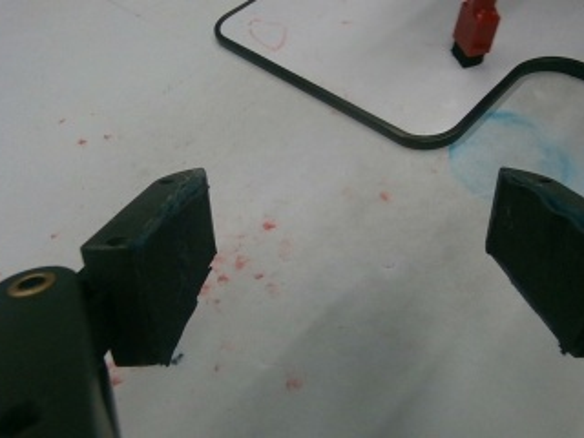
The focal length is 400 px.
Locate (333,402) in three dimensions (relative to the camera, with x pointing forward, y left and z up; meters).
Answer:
(0.114, -0.012, -0.053)

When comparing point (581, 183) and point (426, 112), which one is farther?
point (426, 112)

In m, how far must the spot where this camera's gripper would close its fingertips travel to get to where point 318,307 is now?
0.042

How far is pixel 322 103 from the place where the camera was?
0.609 feet

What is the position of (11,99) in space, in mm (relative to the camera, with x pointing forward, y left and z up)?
(232, 153, 66)

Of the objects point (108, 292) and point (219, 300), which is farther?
point (219, 300)

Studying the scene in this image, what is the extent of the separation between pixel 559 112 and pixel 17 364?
0.192 m

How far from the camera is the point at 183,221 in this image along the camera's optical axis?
0.093m

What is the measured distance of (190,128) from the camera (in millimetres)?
192

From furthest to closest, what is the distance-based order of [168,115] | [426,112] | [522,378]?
[168,115] → [426,112] → [522,378]

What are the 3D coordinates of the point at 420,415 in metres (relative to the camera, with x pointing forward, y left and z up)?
(0.107, -0.036, -0.055)

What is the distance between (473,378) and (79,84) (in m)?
0.239

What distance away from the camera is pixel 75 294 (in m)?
0.073

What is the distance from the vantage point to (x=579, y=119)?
0.153 m

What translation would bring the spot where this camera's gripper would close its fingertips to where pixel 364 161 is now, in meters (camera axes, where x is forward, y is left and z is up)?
(0.055, -0.015, 0.019)

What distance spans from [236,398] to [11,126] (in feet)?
0.622

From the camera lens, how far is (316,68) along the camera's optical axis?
0.196m

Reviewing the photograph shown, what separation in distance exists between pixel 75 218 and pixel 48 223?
0.038 feet

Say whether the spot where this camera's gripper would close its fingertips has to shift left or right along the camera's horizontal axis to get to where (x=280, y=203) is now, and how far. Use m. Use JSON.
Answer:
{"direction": "left", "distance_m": 0.020}

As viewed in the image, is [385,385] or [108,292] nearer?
[108,292]

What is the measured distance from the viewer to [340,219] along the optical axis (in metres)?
0.148

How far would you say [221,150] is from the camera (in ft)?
0.591

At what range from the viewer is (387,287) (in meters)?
0.130

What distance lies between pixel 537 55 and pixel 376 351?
15.6 cm

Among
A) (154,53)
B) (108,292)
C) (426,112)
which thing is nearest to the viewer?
(108,292)

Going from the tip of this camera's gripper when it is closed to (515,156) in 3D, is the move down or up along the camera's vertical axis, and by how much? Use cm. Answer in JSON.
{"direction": "up", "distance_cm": 2.1}

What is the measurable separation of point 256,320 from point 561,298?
0.090m
